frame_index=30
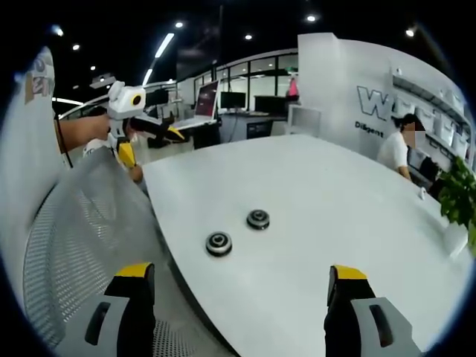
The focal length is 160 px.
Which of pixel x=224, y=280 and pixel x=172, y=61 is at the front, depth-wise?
Pixel x=224, y=280 is nearer the lens.

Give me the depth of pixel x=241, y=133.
Roughly 2.12 metres from the viewpoint.

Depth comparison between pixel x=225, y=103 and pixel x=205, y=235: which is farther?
Pixel x=225, y=103 is further.

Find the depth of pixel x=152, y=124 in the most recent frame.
Pixel x=152, y=124 in the most recent frame sits about 0.28 metres away.

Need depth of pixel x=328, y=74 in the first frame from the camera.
1.68 metres or so.

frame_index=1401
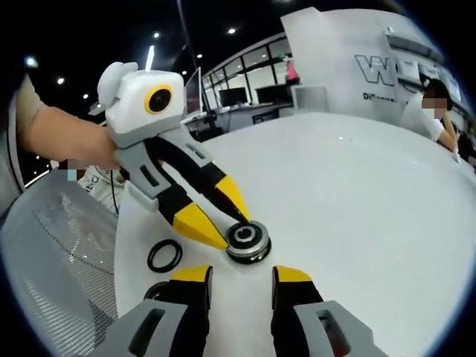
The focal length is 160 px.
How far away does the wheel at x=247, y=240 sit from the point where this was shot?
I'd estimate 0.13 metres.

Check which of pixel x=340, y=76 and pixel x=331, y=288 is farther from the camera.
Pixel x=340, y=76 is farther.

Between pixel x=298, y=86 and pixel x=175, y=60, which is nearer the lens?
Pixel x=175, y=60.

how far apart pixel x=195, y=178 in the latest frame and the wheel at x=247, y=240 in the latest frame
Somewhere around 0.08 metres.

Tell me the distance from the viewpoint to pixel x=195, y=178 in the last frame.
0.15 metres from the camera.

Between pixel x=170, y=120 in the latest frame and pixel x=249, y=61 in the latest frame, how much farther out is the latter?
It's 2.69 metres farther away.

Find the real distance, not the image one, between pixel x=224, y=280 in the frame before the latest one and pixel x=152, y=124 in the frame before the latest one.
It comes to 0.32 metres.

